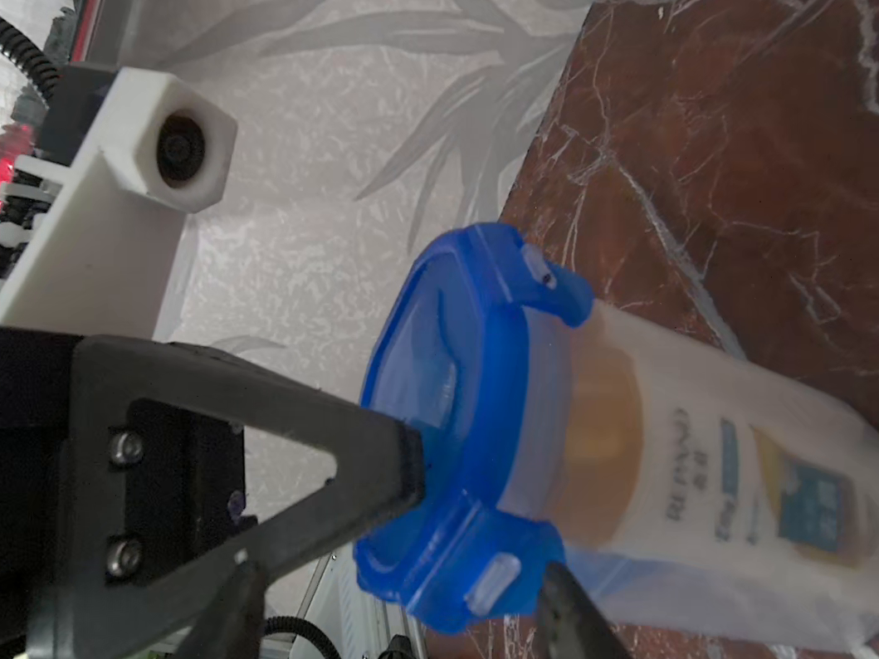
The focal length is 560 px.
need to line the fingers up with the lid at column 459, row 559, which way, left or right?
=> right
How far ahead of the fingertips is the lid, measured along the gripper's pointing direction?
=> 1.1 cm
